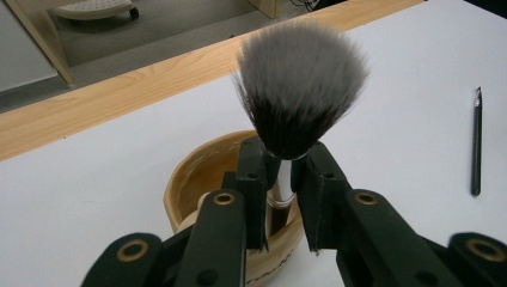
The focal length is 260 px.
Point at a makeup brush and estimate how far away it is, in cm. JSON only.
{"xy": [300, 80], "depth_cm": 6.6}
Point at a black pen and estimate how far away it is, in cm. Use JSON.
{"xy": [477, 102], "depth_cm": 27.7}
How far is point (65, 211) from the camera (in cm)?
20.2
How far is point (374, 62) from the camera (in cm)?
32.2
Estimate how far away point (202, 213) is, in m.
0.066
